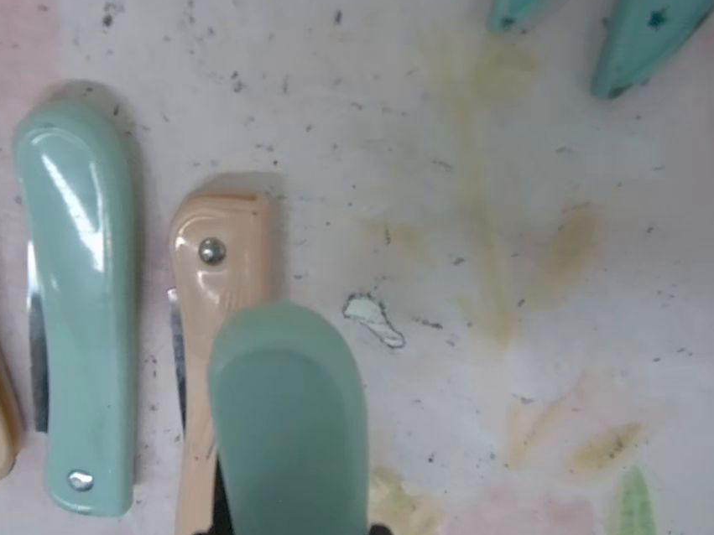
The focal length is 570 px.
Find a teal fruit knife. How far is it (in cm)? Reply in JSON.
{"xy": [74, 176], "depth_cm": 11.3}
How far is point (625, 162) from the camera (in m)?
0.123
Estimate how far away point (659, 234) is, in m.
0.130
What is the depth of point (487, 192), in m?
0.125
